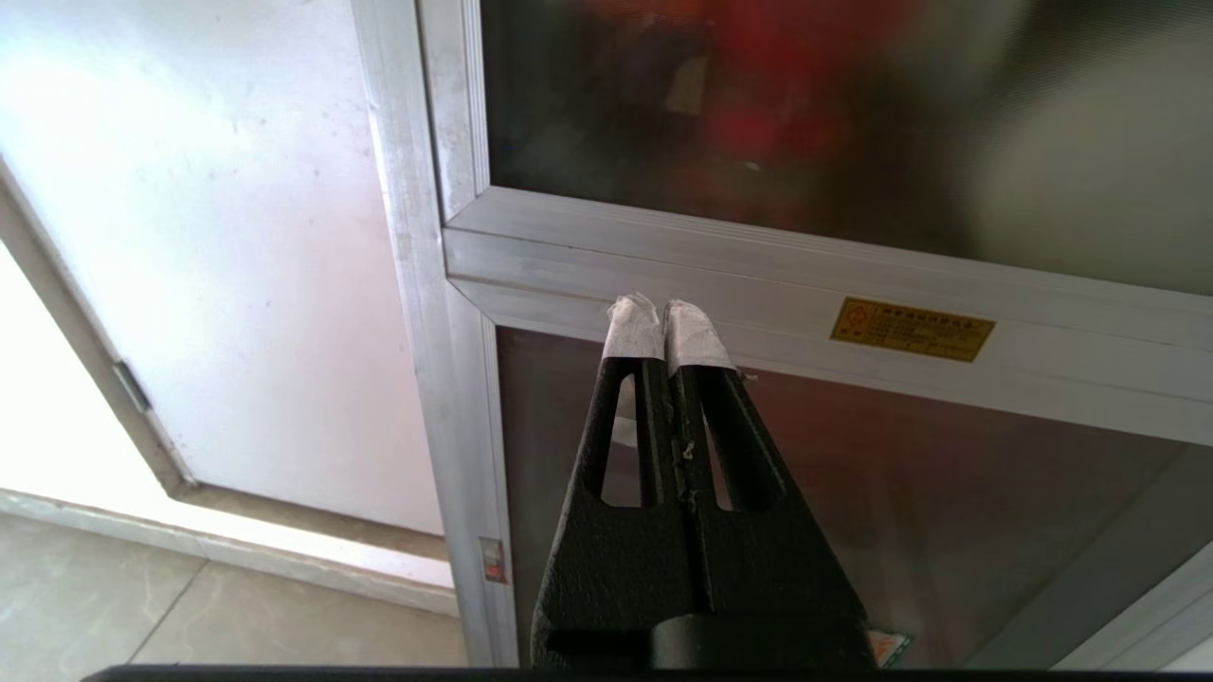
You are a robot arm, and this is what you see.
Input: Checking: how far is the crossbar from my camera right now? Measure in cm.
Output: 40.9 centimeters.
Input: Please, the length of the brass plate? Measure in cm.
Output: 9.8 centimeters.
